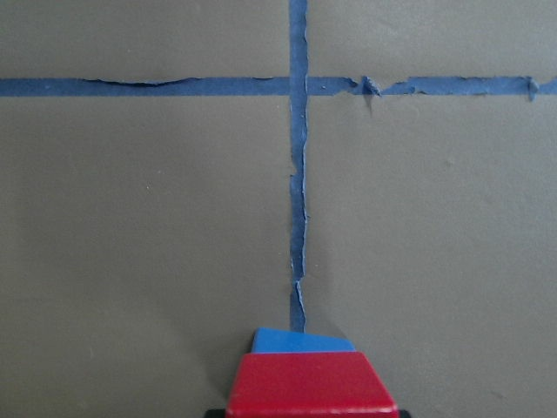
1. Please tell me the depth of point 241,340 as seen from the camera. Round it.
8in
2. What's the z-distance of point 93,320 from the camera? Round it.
8in
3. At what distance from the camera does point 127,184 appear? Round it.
9in
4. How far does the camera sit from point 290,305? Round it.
8in
